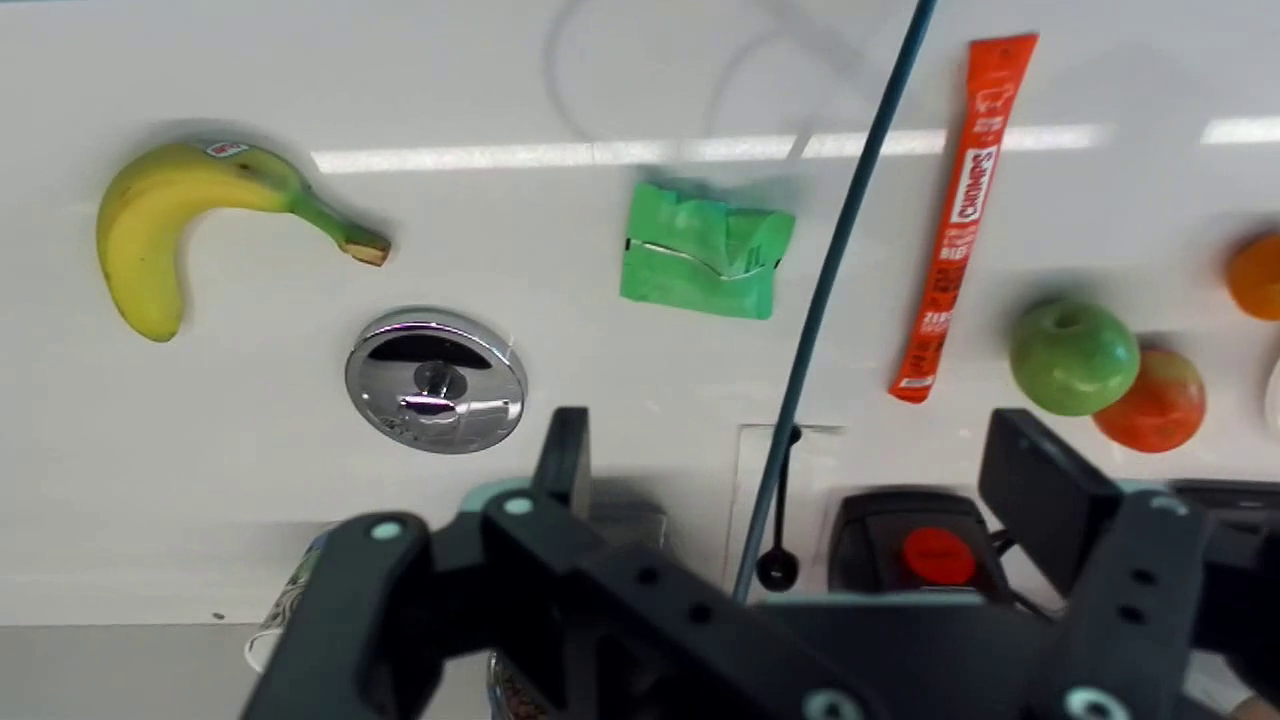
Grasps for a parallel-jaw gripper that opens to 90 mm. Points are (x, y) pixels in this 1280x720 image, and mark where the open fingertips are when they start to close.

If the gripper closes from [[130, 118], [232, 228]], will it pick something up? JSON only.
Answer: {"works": true}

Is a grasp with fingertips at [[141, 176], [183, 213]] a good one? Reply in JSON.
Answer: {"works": false, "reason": "too_narrow"}

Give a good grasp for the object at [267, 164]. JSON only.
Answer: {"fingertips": [[144, 127], [221, 222]]}

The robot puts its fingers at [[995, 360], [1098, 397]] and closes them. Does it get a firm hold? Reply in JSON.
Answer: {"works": true}

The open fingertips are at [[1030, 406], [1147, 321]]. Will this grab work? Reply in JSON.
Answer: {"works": true}

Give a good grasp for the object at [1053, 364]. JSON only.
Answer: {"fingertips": [[1006, 388], [1144, 329]]}

